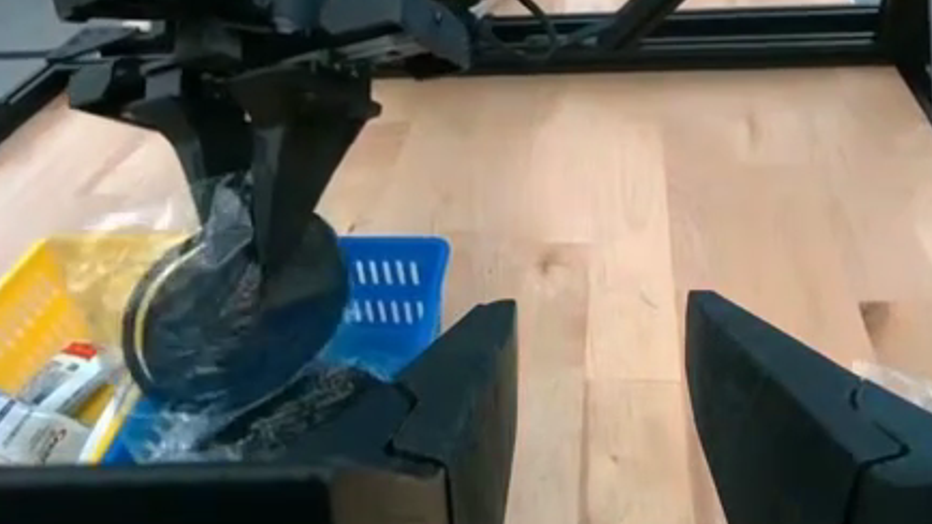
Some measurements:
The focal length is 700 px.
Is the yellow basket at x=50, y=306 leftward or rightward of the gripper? Easy: left.
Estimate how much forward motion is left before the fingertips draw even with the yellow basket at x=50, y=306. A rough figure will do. About 22 cm, forward only.
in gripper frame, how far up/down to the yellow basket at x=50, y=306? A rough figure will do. It's 12 cm down.
